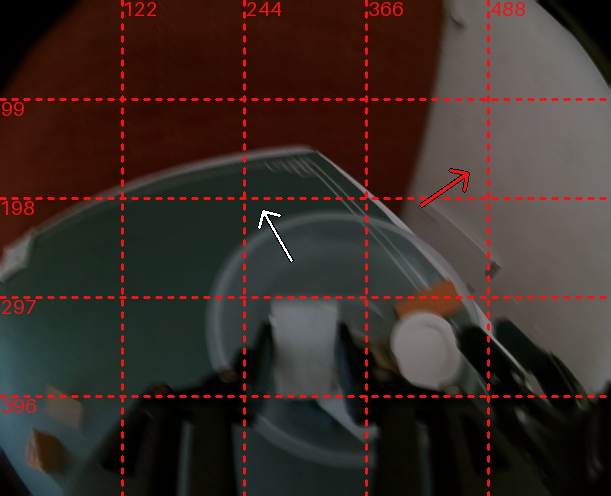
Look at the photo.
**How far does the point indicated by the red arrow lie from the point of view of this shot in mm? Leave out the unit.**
580

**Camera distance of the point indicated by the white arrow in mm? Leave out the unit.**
275

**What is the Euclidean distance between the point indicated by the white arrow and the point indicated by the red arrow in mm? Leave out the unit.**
677

